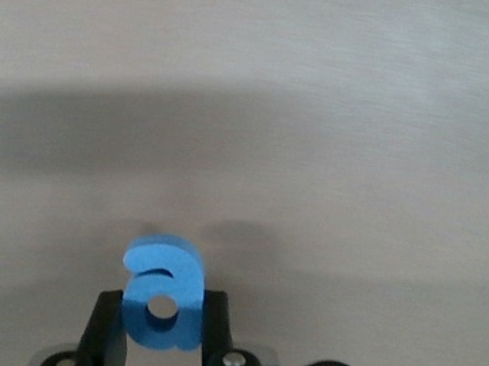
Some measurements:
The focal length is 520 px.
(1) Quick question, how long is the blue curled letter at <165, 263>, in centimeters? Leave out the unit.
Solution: 3.2
